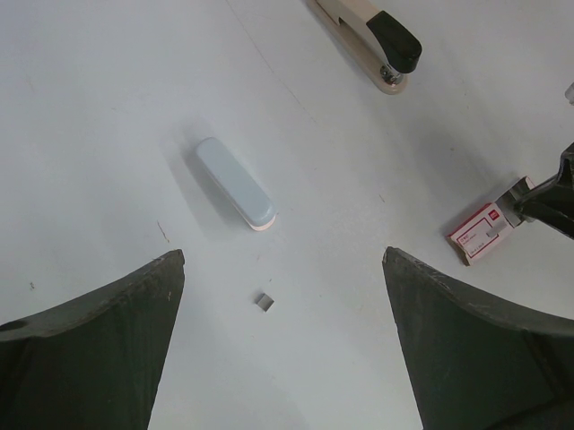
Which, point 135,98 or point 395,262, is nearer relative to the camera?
point 395,262

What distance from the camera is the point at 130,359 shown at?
0.331 feet

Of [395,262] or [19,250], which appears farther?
[19,250]

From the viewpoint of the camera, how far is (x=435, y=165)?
0.396 meters

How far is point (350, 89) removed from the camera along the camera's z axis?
0.398 meters

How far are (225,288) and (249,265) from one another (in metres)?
0.034

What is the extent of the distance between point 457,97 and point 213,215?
31.2 centimetres

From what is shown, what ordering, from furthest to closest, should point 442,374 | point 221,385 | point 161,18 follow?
point 161,18
point 221,385
point 442,374

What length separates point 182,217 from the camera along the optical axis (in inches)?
14.41

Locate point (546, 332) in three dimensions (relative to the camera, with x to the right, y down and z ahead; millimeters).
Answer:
(45, 20, 60)

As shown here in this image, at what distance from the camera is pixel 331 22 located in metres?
0.398

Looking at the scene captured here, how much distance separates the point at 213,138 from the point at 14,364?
30.3cm

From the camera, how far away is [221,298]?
36.0 cm

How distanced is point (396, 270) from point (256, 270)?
24.5 cm

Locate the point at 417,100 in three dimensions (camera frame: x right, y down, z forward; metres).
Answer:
(0.147, -0.135, 0.403)

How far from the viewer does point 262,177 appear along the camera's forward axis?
37.8 cm

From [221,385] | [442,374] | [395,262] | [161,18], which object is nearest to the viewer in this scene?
[442,374]

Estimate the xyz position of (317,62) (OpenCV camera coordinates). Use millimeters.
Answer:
(31, -178, 398)

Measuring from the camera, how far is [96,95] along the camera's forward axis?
372 millimetres

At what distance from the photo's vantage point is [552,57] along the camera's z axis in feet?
1.386

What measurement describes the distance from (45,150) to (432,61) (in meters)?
0.441

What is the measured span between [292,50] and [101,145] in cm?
23.4

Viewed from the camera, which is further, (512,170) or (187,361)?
(512,170)
